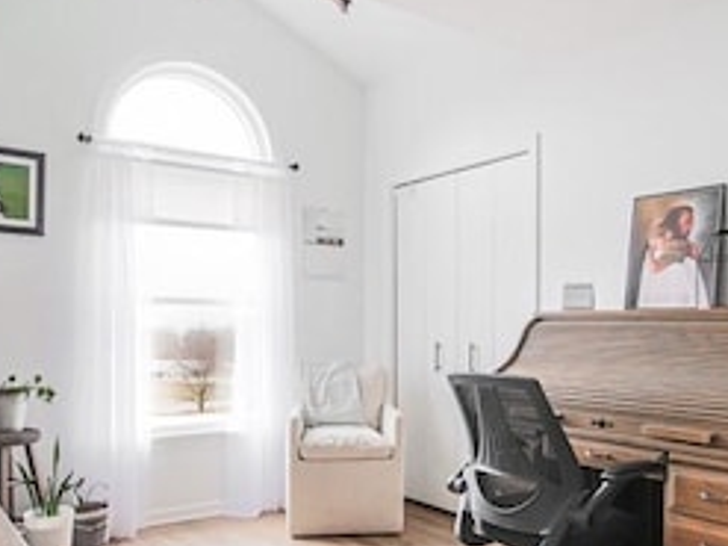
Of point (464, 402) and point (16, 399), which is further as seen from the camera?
point (16, 399)

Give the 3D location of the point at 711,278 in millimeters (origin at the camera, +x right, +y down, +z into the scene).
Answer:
(1437, 40, 2901)

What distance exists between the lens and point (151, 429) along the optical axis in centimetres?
423

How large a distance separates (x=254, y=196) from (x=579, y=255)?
83.2 inches

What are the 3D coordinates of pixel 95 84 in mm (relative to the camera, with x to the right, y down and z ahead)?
(-1519, -1042, 4228)

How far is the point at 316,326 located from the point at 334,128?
1385 millimetres

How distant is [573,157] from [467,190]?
804 mm

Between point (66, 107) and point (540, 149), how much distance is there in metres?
2.64

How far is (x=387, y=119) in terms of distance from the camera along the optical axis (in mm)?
5017

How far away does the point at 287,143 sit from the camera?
16.0ft

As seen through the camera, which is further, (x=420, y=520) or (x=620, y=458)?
(x=420, y=520)

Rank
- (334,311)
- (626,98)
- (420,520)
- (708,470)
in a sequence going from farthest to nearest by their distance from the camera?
(334,311) → (420,520) → (626,98) → (708,470)

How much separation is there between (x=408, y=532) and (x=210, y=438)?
1397mm

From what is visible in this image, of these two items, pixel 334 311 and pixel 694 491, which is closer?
pixel 694 491

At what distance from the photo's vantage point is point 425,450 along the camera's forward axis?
4.47 metres

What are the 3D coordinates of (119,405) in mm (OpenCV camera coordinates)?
(-1388, 779, 4025)

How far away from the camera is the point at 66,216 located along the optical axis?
4.08 meters

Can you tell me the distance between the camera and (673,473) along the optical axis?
2313 millimetres

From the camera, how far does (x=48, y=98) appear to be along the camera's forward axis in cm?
409

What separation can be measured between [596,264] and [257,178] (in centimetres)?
225

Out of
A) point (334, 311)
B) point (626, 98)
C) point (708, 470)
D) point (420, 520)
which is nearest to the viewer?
point (708, 470)

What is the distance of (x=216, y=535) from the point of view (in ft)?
13.1

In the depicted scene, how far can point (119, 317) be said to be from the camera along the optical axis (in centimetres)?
408
